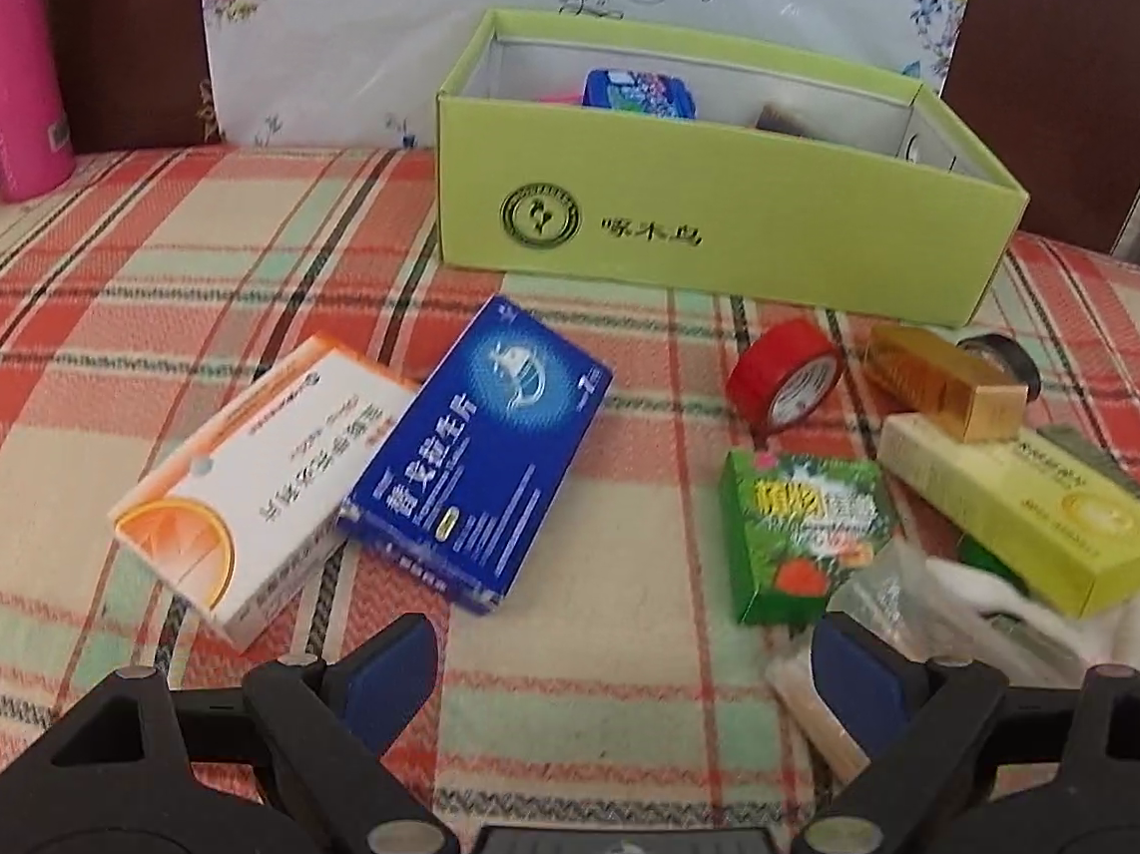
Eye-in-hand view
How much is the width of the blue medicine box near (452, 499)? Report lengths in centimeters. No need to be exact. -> about 6 cm
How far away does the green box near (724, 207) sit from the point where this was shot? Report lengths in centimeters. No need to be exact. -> about 32 cm
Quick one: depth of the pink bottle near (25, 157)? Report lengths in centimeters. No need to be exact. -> about 35 cm
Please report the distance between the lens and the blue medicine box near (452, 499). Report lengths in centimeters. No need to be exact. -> about 22 cm
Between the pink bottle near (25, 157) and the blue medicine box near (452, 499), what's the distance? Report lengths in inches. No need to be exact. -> about 17 in
